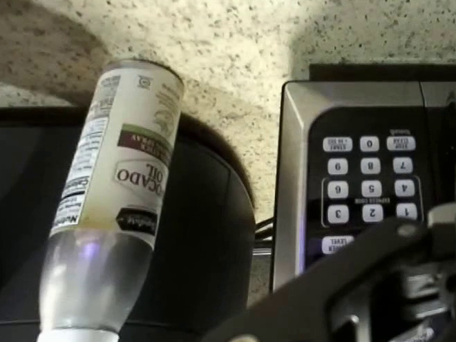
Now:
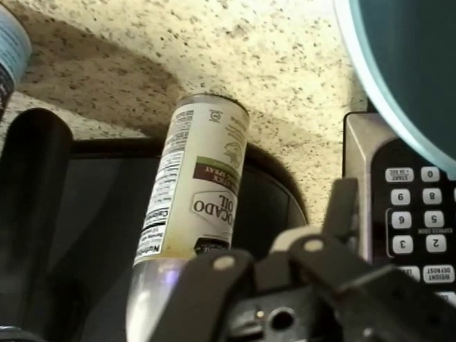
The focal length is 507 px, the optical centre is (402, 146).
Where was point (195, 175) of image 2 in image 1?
[120, 142]
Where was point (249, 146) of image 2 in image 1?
[185, 116]
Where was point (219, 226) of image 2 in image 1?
[145, 197]
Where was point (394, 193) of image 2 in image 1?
[332, 162]
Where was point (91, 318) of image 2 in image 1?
[4, 295]
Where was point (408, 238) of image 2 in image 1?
[344, 208]
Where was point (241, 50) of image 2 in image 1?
[170, 12]
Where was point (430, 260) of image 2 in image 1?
[365, 229]
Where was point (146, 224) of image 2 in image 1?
[64, 194]
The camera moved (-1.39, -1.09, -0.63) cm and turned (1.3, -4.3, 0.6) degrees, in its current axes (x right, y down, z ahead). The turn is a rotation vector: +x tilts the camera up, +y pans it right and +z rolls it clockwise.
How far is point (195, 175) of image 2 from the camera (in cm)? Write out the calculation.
Same point in image 1: (120, 142)
Lens distortion: small
With the camera's turn undone = (120, 142) rotated by (-1.3, 4.3, -0.6) degrees = (168, 156)
Parallax in x = 168 - 195 = -27 px
Pixels from centre = 168 - 402 = -234 px
Depth = (focal length * move right - pixels from centre * move ahead) / parallax = (507 * (-1.39) - (-234) * (-0.63)) / (-27) = (-704.73 - 147.42) / (-27) = -852.15 / (-27) = 31.6 cm
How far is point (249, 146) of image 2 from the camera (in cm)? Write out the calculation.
Same point in image 1: (185, 116)
Lens distortion: small
With the camera's turn undone = (185, 116) rotated by (-1.3, 4.3, -0.6) degrees = (229, 130)
Parallax in x = 229 - 249 = -20 px
Pixels from centre = 229 - 402 = -173 px
Depth = (focal length * move right - pixels from centre * move ahead) / parallax = (507 * (-1.39) - (-173) * (-0.63)) / (-20) = (-704.73 - 108.99) / (-20) = -813.72 / (-20) = 40.7 cm
